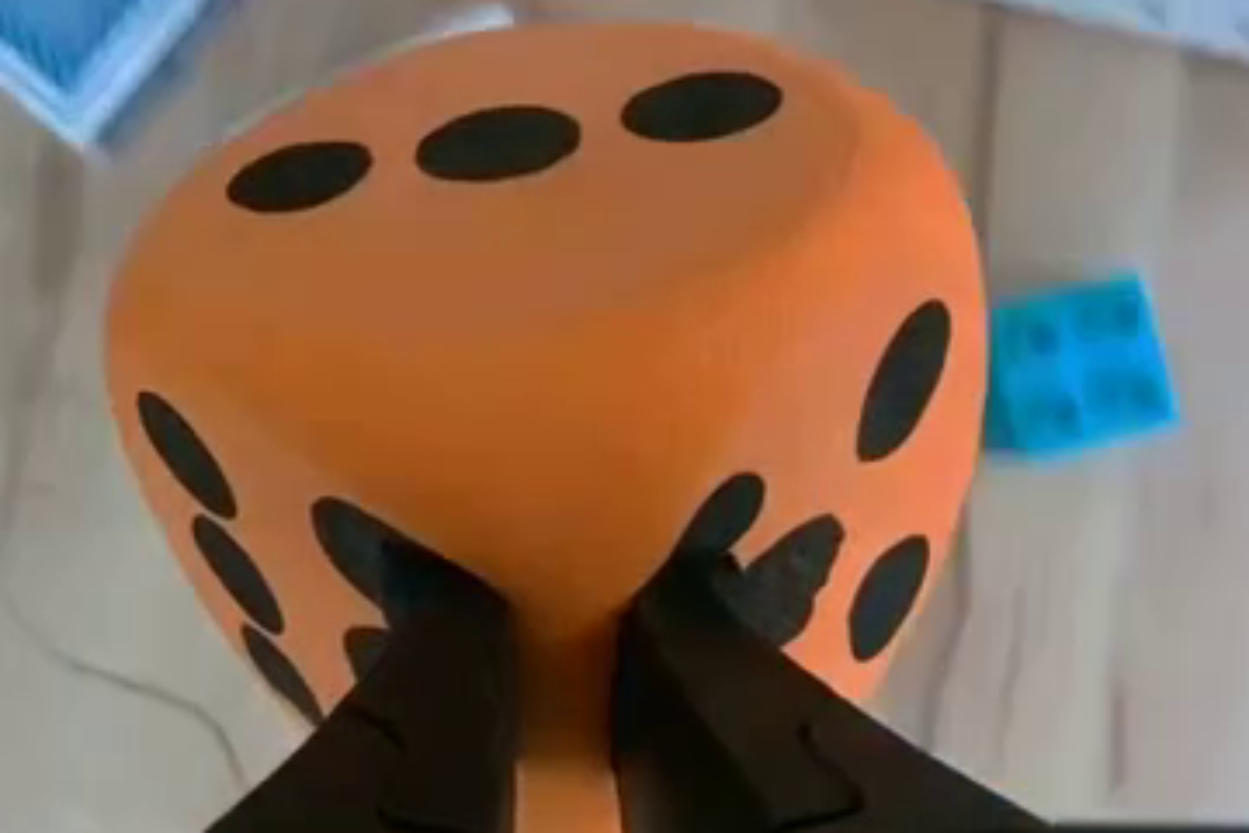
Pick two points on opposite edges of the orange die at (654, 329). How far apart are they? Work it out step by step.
Physical span ~ 9.4 cm
Edge pixels: (249, 661), (907, 122)
Span in pixels = sqrt((907 - 249)**2 + (661 - 122)**2) = 851 px
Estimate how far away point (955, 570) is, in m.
0.248
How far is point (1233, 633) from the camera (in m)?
0.243
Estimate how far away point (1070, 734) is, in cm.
24.6
